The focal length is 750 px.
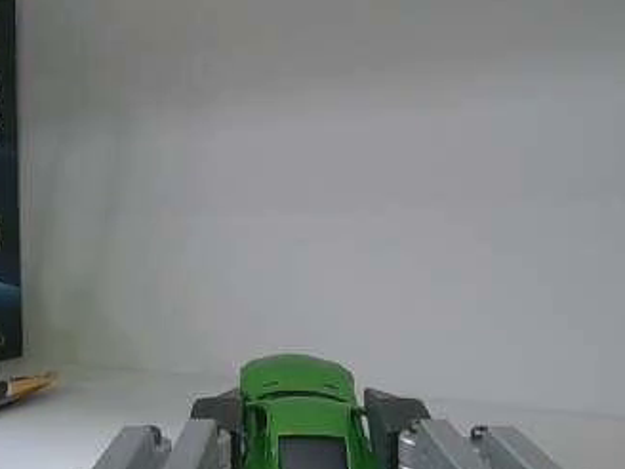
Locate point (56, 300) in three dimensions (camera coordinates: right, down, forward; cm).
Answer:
(-18.0, 4.6, 51.4)

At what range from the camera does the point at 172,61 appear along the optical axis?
0.45 m

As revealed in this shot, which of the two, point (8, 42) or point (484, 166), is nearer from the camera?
point (484, 166)

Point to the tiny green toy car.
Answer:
(300, 416)

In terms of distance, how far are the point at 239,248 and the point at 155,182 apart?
74 millimetres

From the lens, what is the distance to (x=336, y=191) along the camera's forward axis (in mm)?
404

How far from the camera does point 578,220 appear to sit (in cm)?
34.6

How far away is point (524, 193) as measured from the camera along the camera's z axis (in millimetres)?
356

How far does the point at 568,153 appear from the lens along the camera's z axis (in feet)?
1.13

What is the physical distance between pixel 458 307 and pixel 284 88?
15.1 cm

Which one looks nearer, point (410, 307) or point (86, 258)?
point (410, 307)

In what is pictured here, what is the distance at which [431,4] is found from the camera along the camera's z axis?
0.37m

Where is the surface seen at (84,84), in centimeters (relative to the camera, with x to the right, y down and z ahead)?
(-15.0, -9.8, 48.5)

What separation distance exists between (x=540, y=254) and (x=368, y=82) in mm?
122

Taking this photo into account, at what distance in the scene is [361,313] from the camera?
1.321 feet

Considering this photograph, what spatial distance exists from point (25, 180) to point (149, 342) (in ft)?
0.50

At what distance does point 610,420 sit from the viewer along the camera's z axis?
0.34 meters

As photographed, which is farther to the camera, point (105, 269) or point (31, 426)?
point (105, 269)
